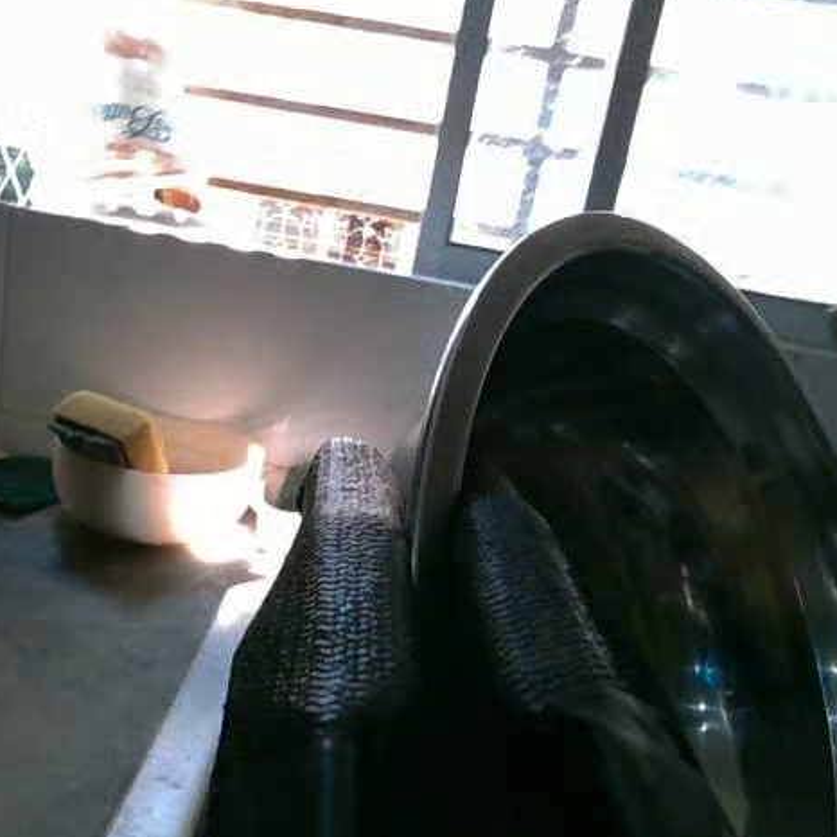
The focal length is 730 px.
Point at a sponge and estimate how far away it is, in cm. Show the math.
Pixel: (108, 431)
Edge pixels: (54, 415), (163, 446)
Apparent span = sqrt((163 - 54)^2 + (446 - 415)^2) = 113 px
Real span: about 7.0 cm
Depth = focal length * real span / apparent span = 730 * 7.0 / 113 = 45.2 cm
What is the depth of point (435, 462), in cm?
8.5
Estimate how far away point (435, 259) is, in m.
0.653
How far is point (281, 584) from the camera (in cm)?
6.9
